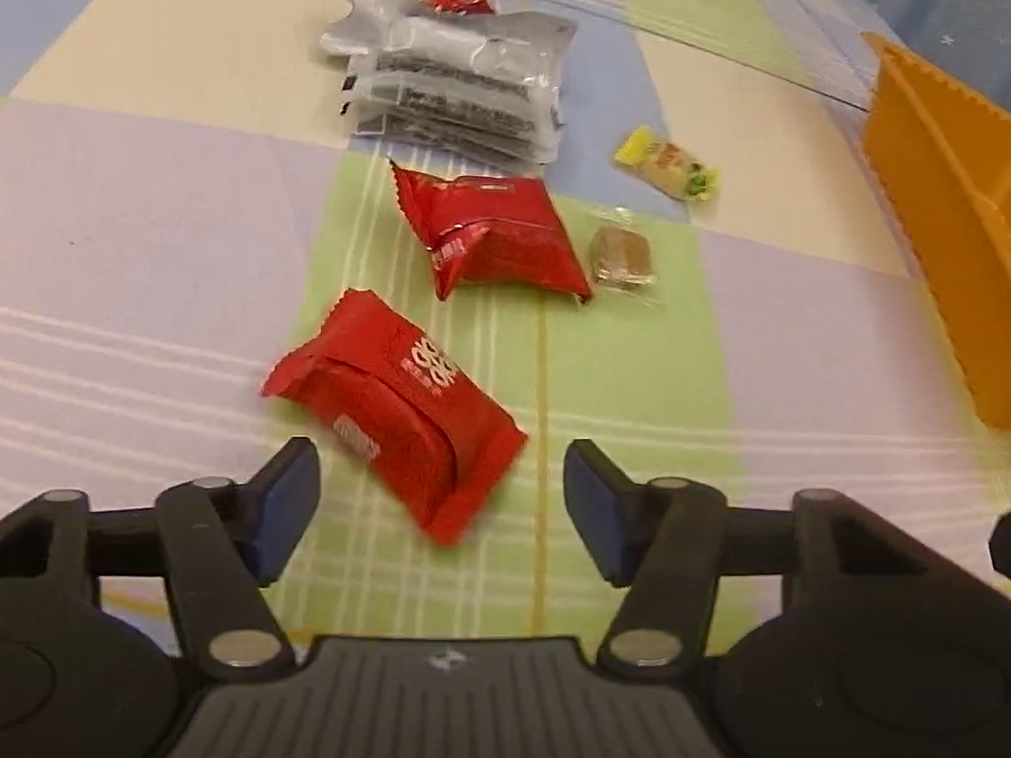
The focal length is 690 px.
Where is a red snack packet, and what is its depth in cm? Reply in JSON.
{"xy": [374, 378], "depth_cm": 16.9}
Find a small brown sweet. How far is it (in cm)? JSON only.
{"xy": [619, 254], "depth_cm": 24.7}
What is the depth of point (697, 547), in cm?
8.0
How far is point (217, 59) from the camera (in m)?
0.275
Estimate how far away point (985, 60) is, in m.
0.711
